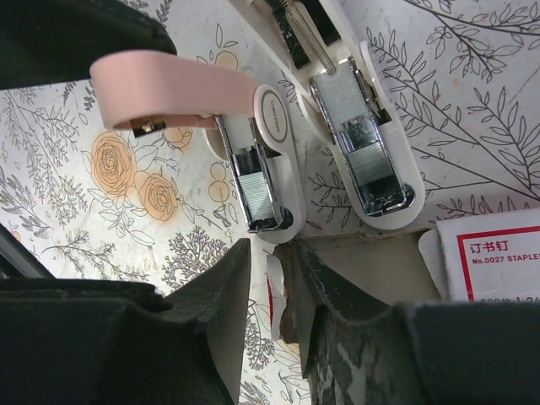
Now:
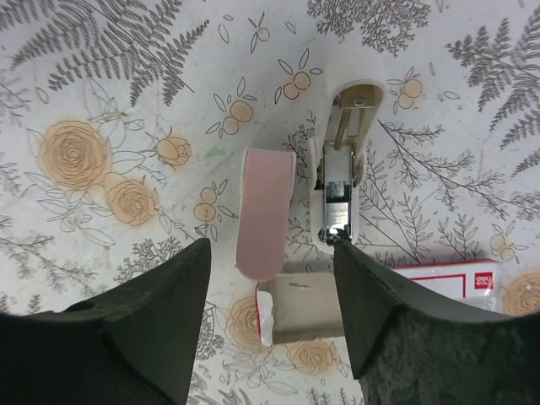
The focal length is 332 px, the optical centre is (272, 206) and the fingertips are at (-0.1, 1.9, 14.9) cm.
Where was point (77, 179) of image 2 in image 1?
[117, 185]
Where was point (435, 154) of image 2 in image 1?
[520, 2]
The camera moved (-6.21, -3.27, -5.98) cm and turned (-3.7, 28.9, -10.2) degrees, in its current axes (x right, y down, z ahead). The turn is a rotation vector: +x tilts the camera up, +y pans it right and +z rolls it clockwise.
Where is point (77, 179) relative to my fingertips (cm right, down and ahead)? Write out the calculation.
Match in image 1: (117, 185)
Lens distortion: small
Without the rotation = (117, 185) rotated by (3.7, -28.9, 10.2) degrees = (-173, 83)
Parallax in x = -173 − 77 = -250 px
Pixels from centre = -173 − 272 = -445 px
Depth = (focal length × move right − pixels from centre × move ahead) ÷ parallax = (332 × (-6.21) − (-445) × (-5.98)) ÷ (-250) = (-2061.72 − 2661.1) ÷ (-250) = -4722.82 ÷ (-250) = 18.9 cm
Right of the camera ≈ -11.3 cm
Down from the camera ≈ -1.6 cm
From the fingertips = (right, down, depth) − fingertips = (-11.3, -1.6, 18.9) − (-0.1, 1.9, 14.9) = (-11.2, -3.5, 4.0) cm
If I closed now, would that point be between the fingertips? no
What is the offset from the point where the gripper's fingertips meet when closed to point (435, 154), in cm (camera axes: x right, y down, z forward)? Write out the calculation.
Match in image 1: (520, 2)
Lens distortion: small
Without the rotation = (520, 2) rotated by (3.7, -28.9, 10.2) degrees = (348, 45)
Parallax in y = 45 − 154 = -109 px
Pixels from centre = 45 − 206 = -161 px
Depth = (focal length × move down − pixels from centre × move ahead) ÷ parallax = (332 × (-3.27) − (-161) × (-5.98)) ÷ (-109) = (-1085.64 − 962.78) ÷ (-109) = -2048.42 ÷ (-109) = 18.8 cm
Right of the camera = (x − centre x) × depth ÷ focal length = (435 − 272) × 18.8 ÷ 332 = 9.2 cm
Down from the camera = (y − centre y) × depth ÷ focal length = (154 − 206) × 18.8 ÷ 332 = -2.9 cm
From the fingertips = (right, down, depth) − fingertips = (9.2, -2.9, 18.8) − (-0.1, 1.9, 14.9) = (9.3, -4.8, 3.9) cm
If I closed now, would that point be between the fingertips? no
